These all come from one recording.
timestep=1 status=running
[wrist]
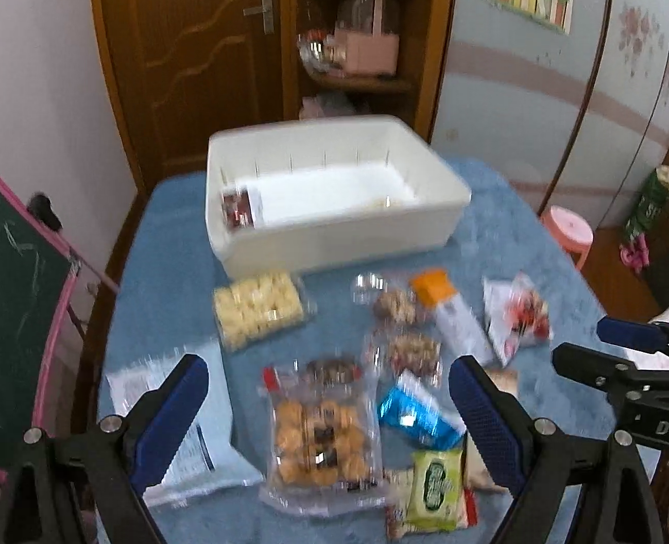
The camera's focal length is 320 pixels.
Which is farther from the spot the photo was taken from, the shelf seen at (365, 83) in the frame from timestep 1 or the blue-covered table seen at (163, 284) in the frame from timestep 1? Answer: The shelf is further.
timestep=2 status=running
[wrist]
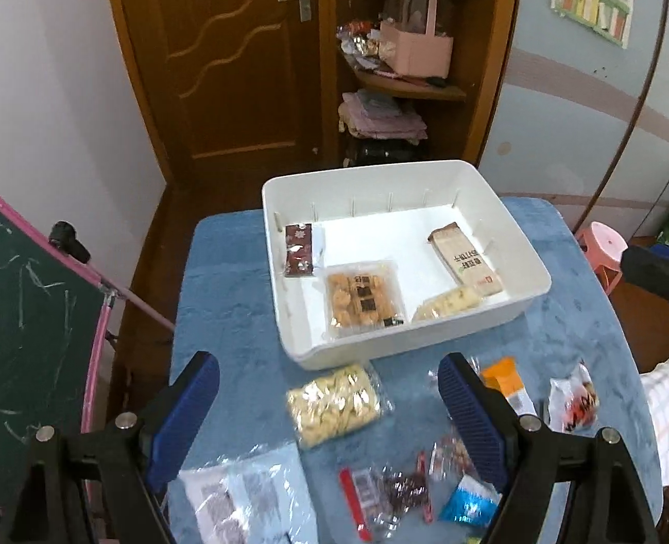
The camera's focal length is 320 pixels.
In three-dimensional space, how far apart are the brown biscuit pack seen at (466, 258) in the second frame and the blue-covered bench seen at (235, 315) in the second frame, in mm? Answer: Somewhere around 321 mm.
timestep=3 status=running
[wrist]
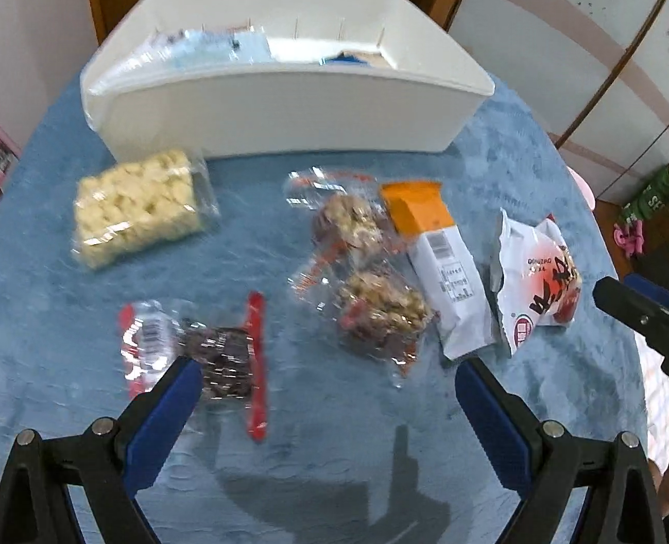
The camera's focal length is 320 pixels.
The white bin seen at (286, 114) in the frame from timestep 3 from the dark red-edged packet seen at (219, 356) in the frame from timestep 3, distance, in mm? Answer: Roughly 169 mm in a straight line.
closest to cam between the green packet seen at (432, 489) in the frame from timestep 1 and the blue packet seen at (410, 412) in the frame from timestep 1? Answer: I'd say the green packet.
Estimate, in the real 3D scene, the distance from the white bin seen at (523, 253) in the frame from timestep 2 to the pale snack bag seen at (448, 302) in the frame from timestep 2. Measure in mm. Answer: Best guess: 134 mm.
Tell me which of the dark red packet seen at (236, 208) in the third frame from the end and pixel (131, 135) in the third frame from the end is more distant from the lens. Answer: It would be pixel (131, 135) in the third frame from the end.
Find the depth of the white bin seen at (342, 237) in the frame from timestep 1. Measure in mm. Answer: Roughly 343 mm from the viewpoint.
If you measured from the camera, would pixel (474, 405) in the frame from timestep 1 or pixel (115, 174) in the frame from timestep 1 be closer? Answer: Pixel (474, 405) in the frame from timestep 1, it seems.
